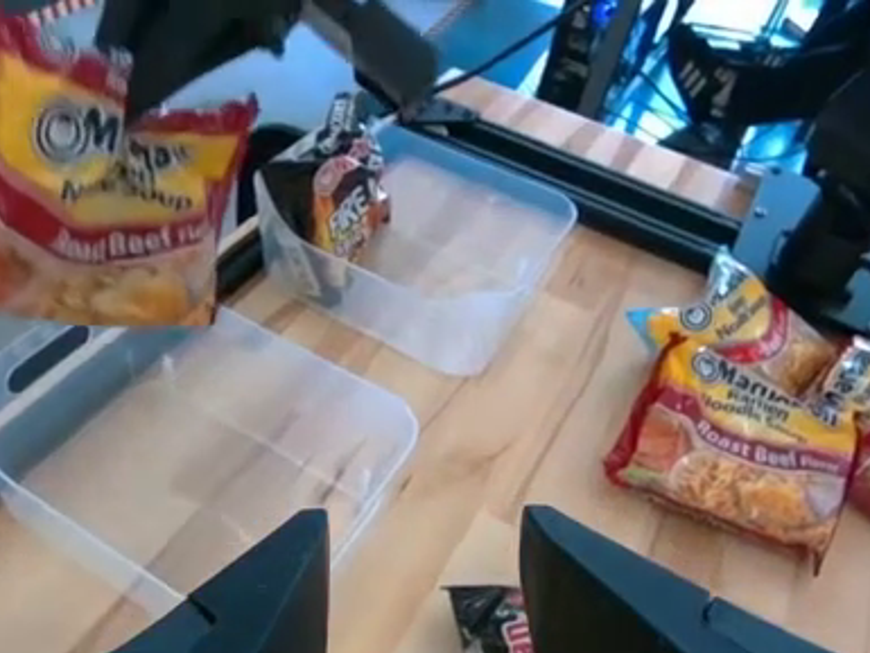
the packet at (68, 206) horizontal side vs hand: Left
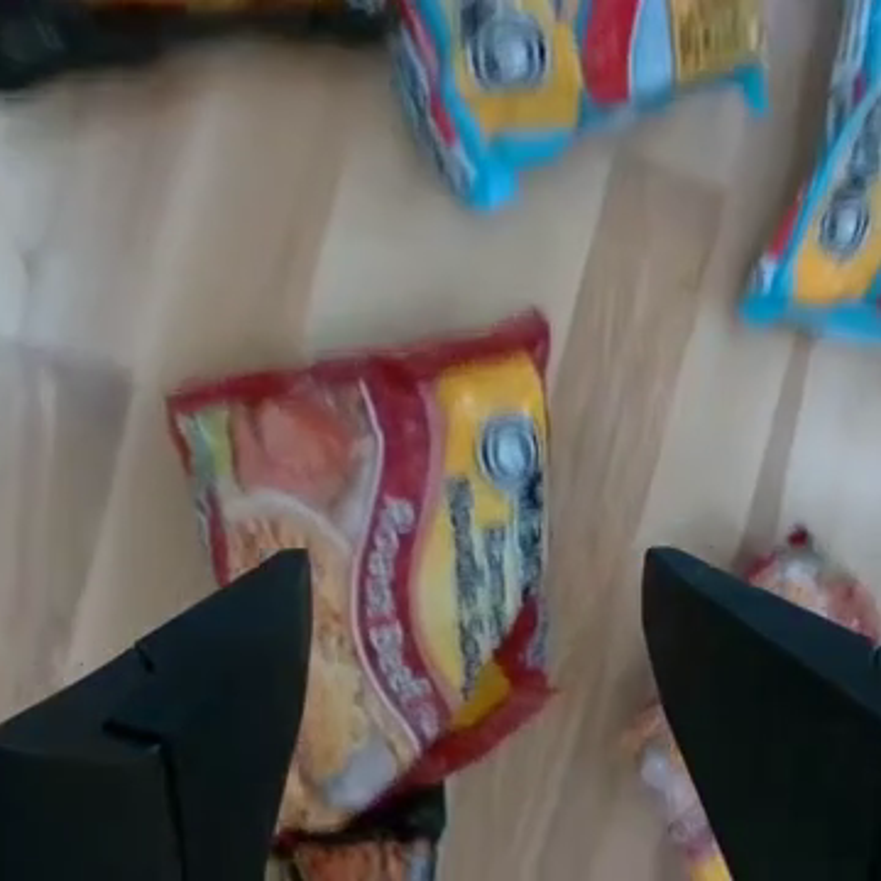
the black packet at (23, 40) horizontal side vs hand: Left
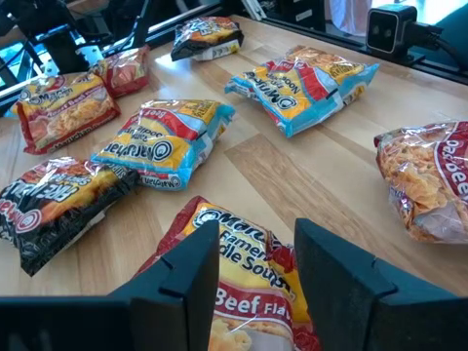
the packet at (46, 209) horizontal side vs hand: Left
